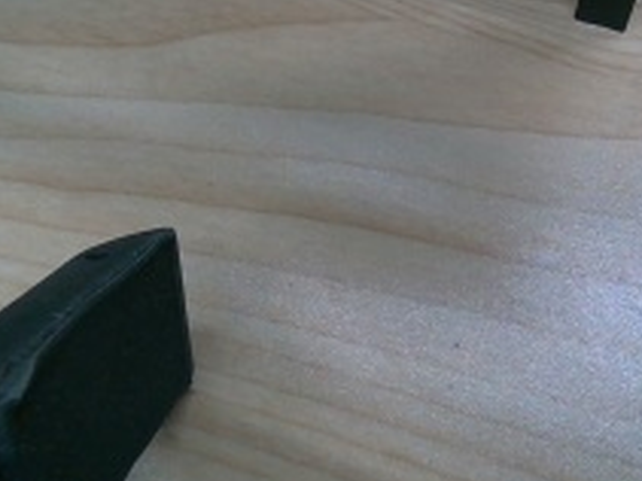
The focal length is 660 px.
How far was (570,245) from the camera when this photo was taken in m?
0.099

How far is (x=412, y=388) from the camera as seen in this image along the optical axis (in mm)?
95

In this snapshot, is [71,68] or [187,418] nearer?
[187,418]

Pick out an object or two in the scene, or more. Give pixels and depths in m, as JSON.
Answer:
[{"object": "wooden table", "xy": [403, 150], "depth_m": 0.111}]

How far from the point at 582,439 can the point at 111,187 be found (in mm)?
84

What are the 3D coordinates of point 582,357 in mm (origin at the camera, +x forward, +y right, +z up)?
(92, 38, -17)

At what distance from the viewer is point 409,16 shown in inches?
4.75

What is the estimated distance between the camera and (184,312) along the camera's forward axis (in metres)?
0.085

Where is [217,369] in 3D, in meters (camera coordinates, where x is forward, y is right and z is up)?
(0.093, -0.013, -0.017)

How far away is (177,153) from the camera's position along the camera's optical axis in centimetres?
11.7

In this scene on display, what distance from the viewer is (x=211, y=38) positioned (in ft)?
0.409

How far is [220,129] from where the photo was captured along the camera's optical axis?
118 mm

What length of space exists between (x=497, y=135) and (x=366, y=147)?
0.022 metres

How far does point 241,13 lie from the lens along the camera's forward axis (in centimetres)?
12.6

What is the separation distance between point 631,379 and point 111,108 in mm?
96
